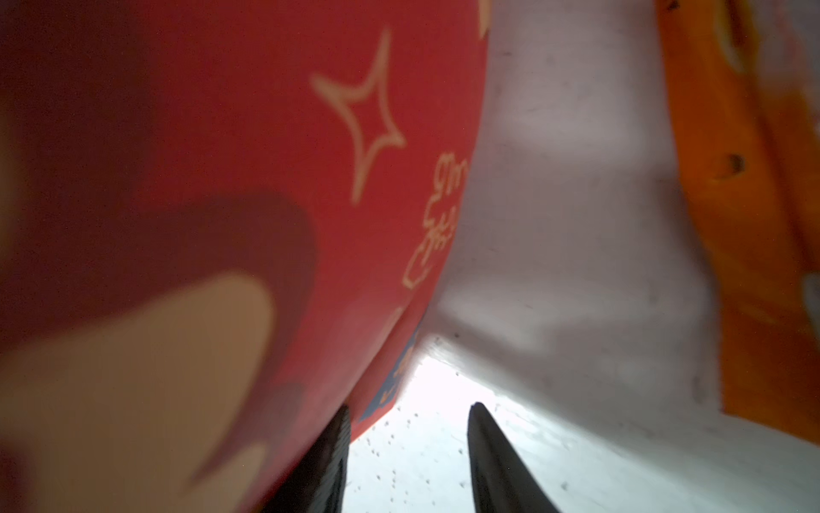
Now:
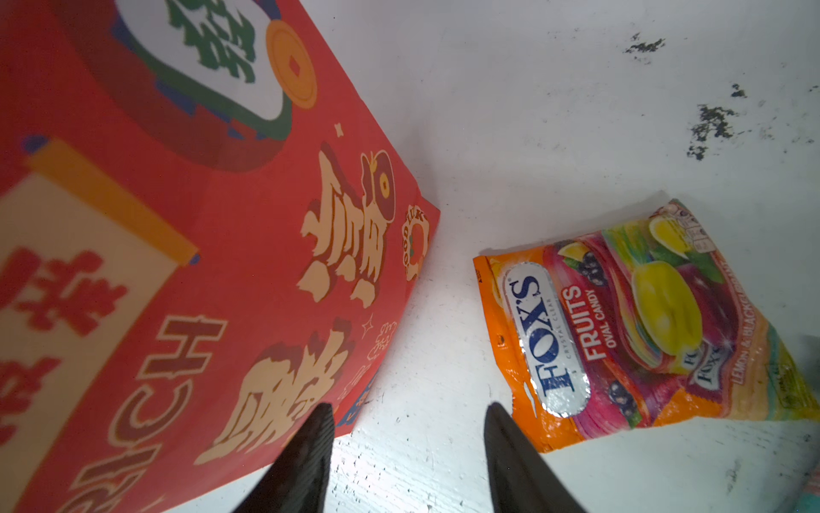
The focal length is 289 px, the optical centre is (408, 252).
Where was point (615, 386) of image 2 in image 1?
out of view
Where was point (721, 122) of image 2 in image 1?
out of view
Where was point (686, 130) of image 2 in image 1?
out of view
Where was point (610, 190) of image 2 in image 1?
out of view
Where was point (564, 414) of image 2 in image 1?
out of view
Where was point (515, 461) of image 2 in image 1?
on the gripper
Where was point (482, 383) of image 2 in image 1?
[632, 278]
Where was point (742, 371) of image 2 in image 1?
out of view
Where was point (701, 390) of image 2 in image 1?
out of view
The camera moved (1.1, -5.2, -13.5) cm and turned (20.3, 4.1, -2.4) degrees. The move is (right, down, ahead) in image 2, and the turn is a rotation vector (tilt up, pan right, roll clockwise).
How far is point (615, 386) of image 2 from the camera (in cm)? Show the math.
Same point in image 1: out of view, so can't triangulate
Depth ≈ 17.6 cm
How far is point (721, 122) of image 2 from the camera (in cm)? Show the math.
Same point in image 1: out of view, so can't triangulate
Depth ≈ 22.4 cm
